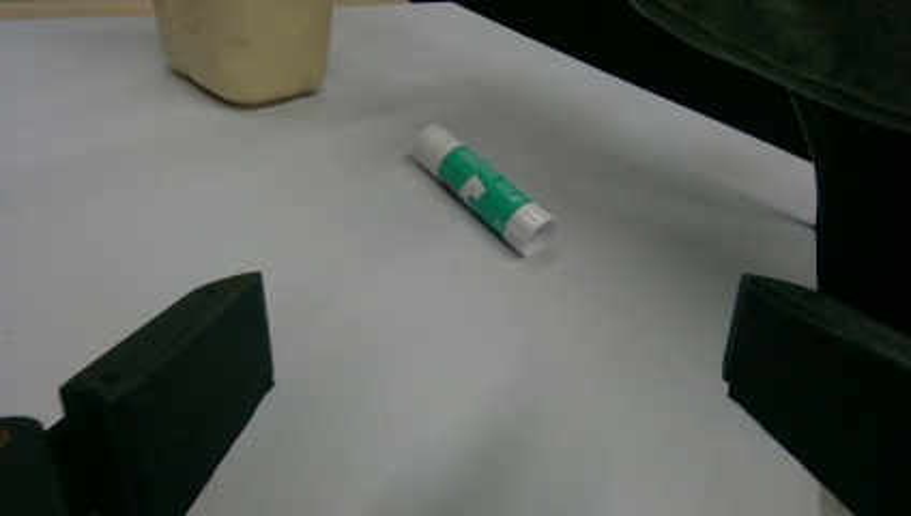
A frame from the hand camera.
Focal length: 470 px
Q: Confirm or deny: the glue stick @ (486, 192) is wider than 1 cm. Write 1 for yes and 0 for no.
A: 1
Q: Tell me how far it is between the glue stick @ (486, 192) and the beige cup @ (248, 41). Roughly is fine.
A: Around 16 cm.
